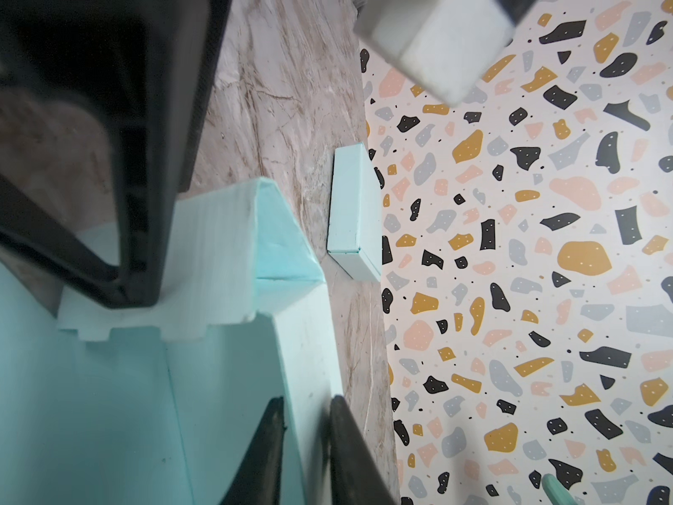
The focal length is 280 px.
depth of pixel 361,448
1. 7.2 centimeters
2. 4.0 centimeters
1
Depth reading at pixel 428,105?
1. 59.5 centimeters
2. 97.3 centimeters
1
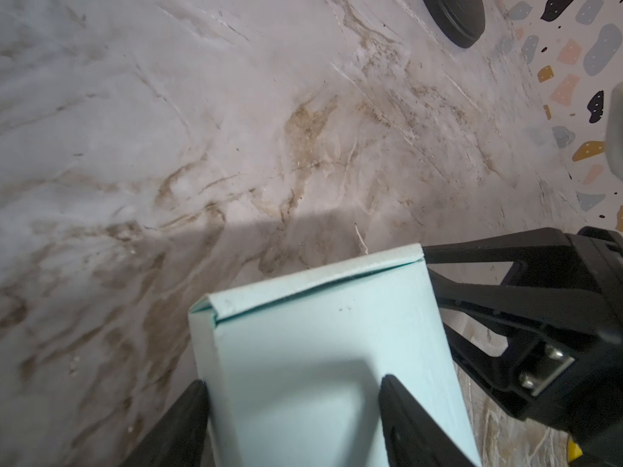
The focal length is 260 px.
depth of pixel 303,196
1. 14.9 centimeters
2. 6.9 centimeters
1
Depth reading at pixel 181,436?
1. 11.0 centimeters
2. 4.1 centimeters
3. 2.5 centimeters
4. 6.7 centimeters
4
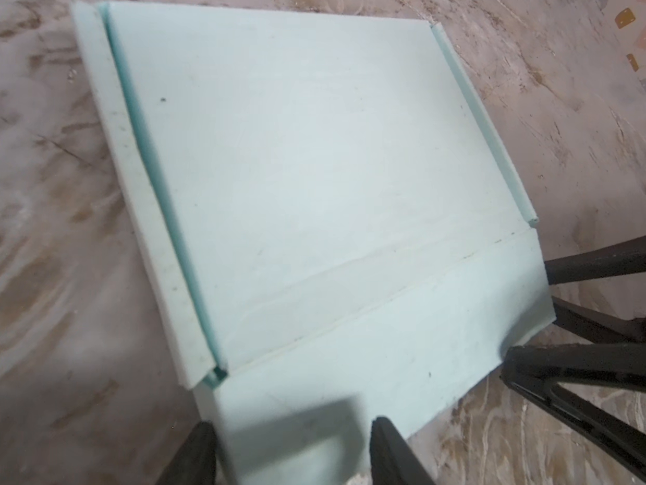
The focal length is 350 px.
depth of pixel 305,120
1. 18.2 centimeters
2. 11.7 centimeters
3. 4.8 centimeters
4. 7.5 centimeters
2
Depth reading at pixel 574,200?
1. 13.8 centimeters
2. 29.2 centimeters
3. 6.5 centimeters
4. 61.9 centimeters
2
